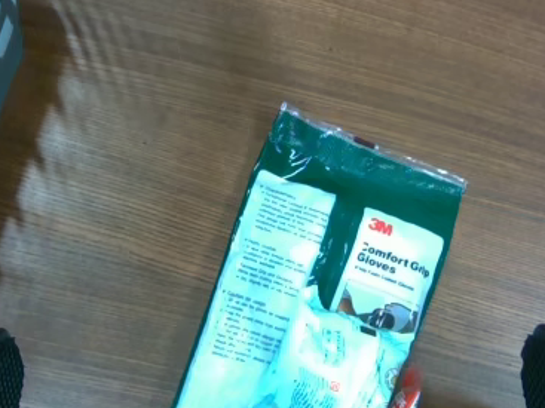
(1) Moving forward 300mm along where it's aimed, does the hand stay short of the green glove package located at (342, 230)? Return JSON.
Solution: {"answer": false}
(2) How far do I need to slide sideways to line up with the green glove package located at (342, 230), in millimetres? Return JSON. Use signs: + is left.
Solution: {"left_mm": -43}
